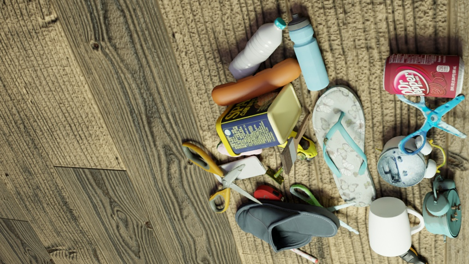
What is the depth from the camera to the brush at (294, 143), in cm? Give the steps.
Opposite edges: (309, 112), (287, 174)
Actual span across the line of sight ≈ 11.6 cm
Span in the image = √((309 − 287)² + (174 − 112)²) = 66 px
Focal length ≈ 420 px
Depth = focal length × actual span / span in the image = 420 × 11.6 / 66 = 73.8 cm
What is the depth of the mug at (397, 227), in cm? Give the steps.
Opposite edges: (394, 197), (394, 256)
Actual span across the line of sight ≈ 11.6 cm
Span in the image = 256 − 197 = 59 px
Depth = focal length × actual span / span in the image = 420 × 11.6 / 59 = 82.6 cm
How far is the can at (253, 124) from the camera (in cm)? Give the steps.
Opposite edges: (219, 138), (301, 107)
Actual span across the line of sight ≈ 15.5 cm
Span in the image = √((301 − 219)² + (138 − 107)²) = 88 px
Depth = focal length × actual span / span in the image = 420 × 15.5 / 88 = 74.0 cm
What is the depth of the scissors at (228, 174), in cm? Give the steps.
Opposite edges: (182, 143), (261, 204)
Actual span across the line of sight ≈ 21.8 cm
Span in the image = √((261 − 182)² + (204 − 143)²) = 100 px
Depth = focal length × actual span / span in the image = 420 × 21.8 / 100 = 91.6 cm
